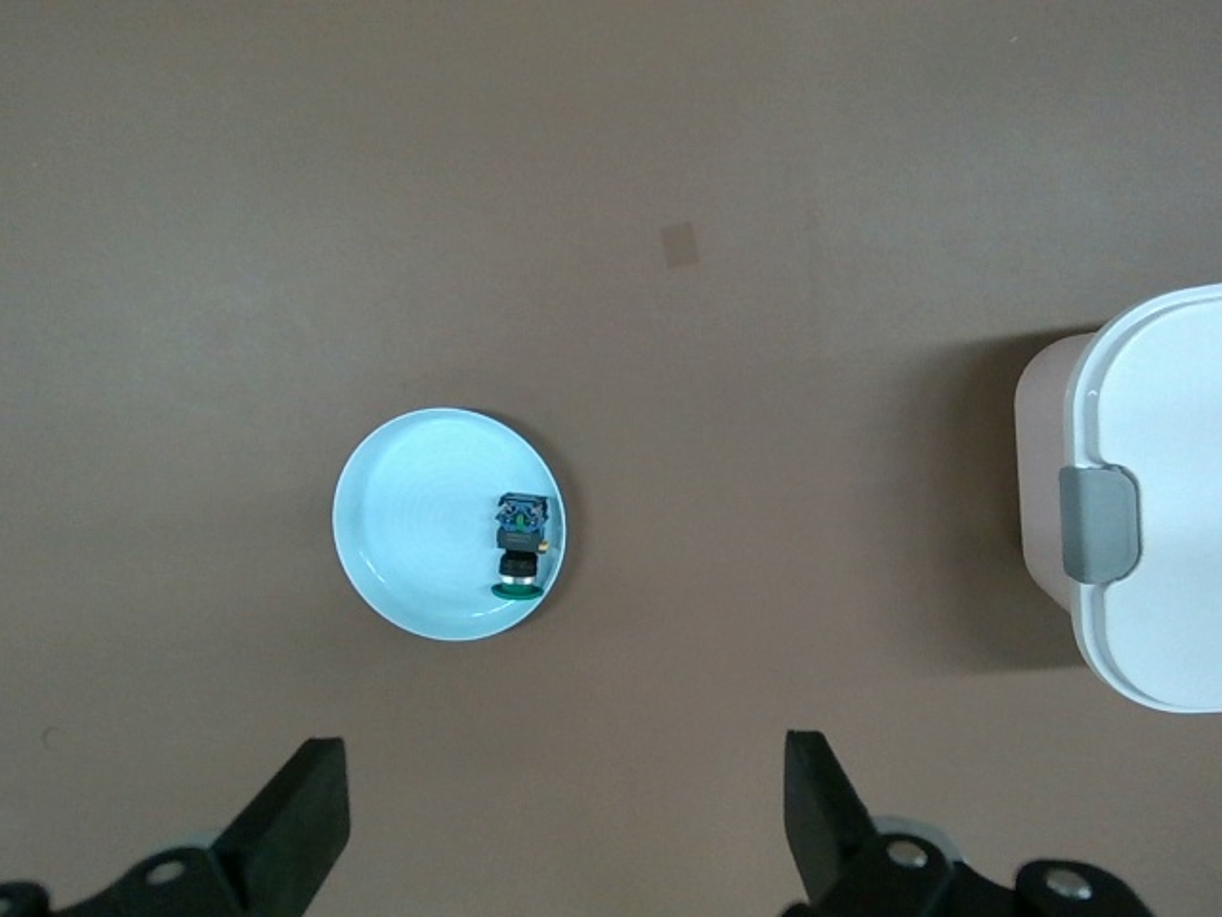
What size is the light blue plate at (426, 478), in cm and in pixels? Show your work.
True size ≈ 18.5 cm
Edge pixels: (333, 524), (564, 524)
Apparent size = 564 − 333 = 231 px
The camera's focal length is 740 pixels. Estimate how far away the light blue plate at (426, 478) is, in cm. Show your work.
Distance from the camera = focal length × true size / apparent size = 740 × 18.5 / 231 = 59.3 cm
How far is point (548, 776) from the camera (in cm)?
61.8
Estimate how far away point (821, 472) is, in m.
0.560
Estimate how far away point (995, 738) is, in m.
0.581
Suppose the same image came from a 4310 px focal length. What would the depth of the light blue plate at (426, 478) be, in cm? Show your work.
Distance from the camera = focal length × true size / apparent size = 4310 × 18.5 / 231 = 345.2 cm
